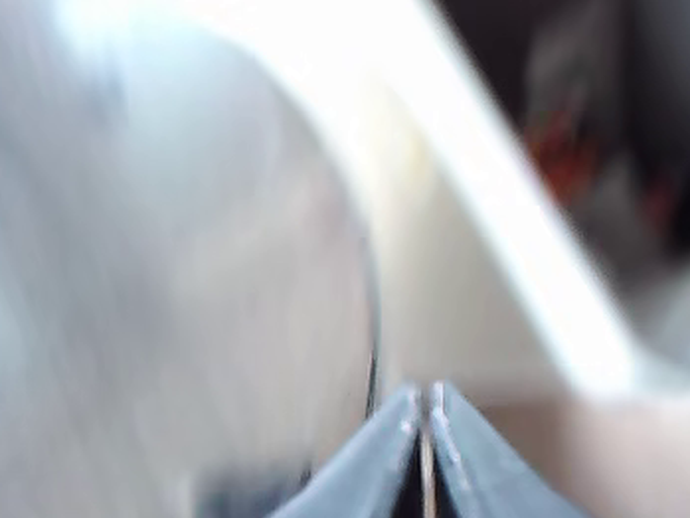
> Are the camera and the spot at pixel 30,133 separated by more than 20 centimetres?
Yes.
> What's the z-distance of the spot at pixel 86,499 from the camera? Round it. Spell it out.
Twenty-eight centimetres.
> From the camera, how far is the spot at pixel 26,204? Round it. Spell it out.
Thirty centimetres.
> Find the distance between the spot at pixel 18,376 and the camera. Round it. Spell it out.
Twenty-eight centimetres.
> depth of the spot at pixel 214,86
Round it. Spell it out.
Thirty-one centimetres.
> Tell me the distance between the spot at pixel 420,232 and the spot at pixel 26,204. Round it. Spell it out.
Thirteen centimetres.
